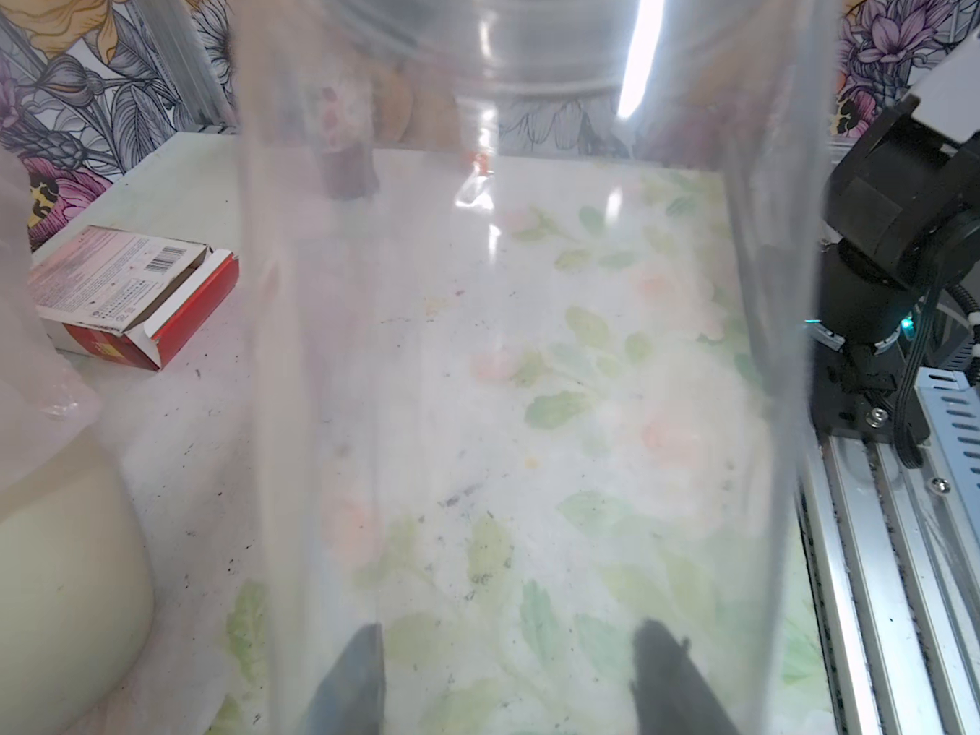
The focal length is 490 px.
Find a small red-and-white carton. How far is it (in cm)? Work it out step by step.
Position in the image: (122, 290)
Edge pixels: (120, 362), (141, 235)
Apparent span = √((141 - 120)² + (362 - 235)²) = 129 px
Actual span ≈ 11.2 cm
Depth = focal length · actual span / apparent span = 490 · 11.2 / 129 = 42.5 cm
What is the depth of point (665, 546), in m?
0.28
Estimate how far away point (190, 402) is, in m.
0.37
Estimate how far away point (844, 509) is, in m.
0.31
